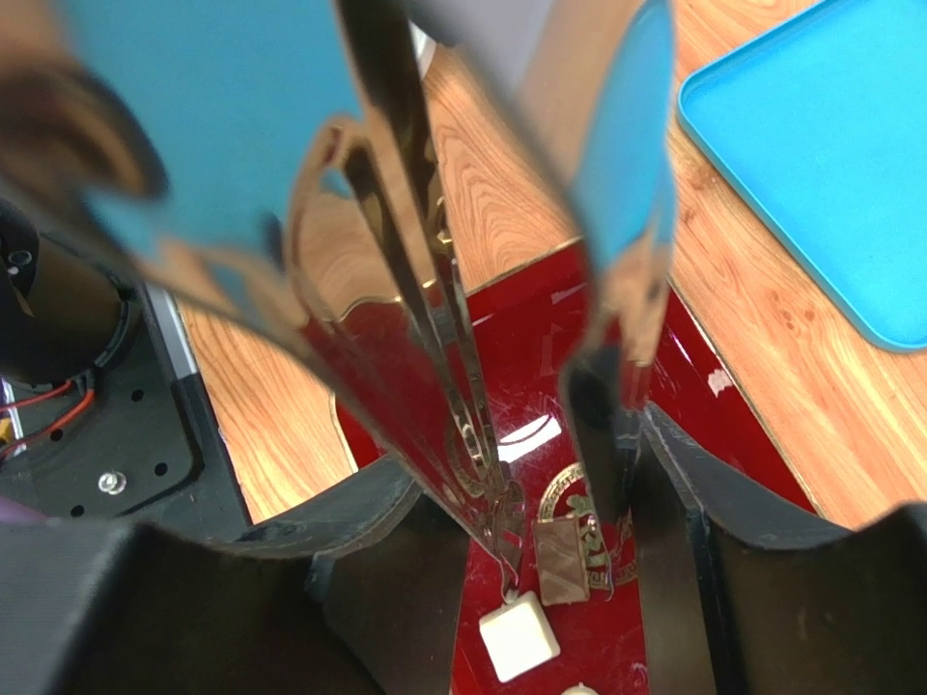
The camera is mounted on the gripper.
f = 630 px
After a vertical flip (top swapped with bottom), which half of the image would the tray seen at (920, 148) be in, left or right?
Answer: right
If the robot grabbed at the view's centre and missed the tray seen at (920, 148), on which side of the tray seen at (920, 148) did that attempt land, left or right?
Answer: left
